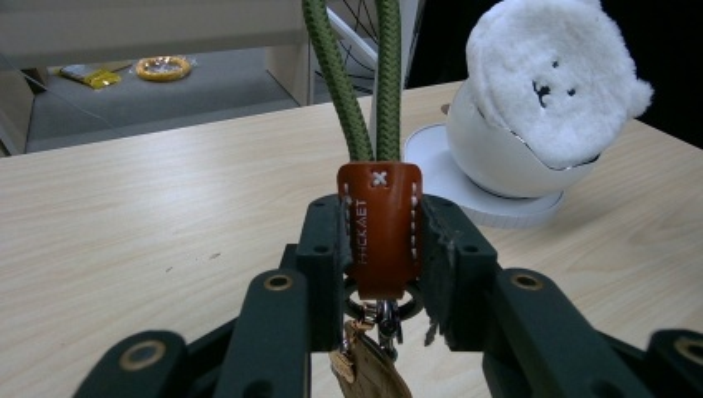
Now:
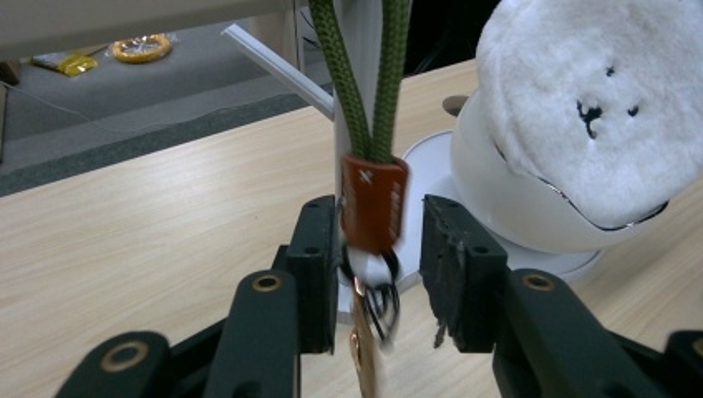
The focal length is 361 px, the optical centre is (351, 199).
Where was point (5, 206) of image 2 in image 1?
[100, 148]
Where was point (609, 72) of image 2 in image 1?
[554, 64]
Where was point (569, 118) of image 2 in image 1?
[526, 90]
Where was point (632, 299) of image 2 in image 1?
[578, 238]
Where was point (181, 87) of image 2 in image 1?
[197, 104]
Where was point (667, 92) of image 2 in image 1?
[593, 80]
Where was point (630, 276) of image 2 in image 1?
[578, 225]
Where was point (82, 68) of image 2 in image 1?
[106, 82]
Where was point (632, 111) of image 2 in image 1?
[570, 92]
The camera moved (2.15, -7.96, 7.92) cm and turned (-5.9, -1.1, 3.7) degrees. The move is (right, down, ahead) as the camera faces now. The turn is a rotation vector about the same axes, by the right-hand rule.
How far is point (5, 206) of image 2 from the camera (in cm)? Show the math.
Match in image 1: (100, 148)
Lens distortion: small
Corrected for the turn = (100, 148) rotated by (5.9, 1.1, -3.7) degrees = (102, 127)
Parallax in x = 102 - 5 = 97 px
Pixels from centre = 102 - 351 = -249 px
Depth = (focal length × move right - pixels from centre × move ahead) / parallax = (361 × 2.15 - (-249) × 7.92) / 97 = (776.15 - (-1972.08)) / 97 = 2748.23 / 97 = 28.3 cm
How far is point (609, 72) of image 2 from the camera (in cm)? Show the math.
Match in image 1: (554, 64)
Lens distortion: small
Corrected for the turn = (554, 64) rotated by (5.9, 1.1, -3.7) degrees = (562, 4)
Parallax in y = 4 - 72 = -68 px
Pixels from centre = 4 - 199 = -195 px
Depth = (focal length × move down - pixels from centre × move ahead) / parallax = (361 × (-7.96) - (-195) × 7.92) / (-68) = (-2873.56 - (-1544.4)) / (-68) = -1329.16 / (-68) = 19.5 cm
